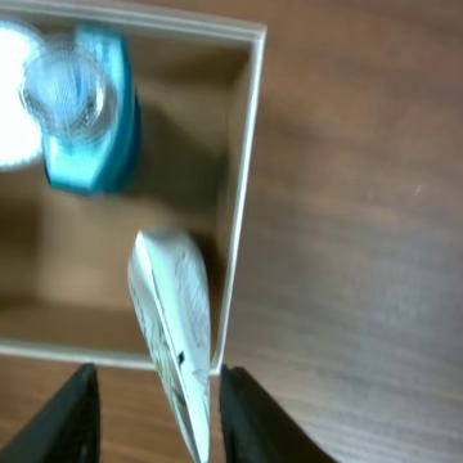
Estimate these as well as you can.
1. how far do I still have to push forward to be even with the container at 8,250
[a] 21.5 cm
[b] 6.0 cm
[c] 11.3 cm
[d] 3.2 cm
a
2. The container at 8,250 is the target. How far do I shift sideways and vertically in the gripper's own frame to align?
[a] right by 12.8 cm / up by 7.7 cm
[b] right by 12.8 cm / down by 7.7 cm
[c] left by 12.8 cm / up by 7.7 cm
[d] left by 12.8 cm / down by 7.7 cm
d
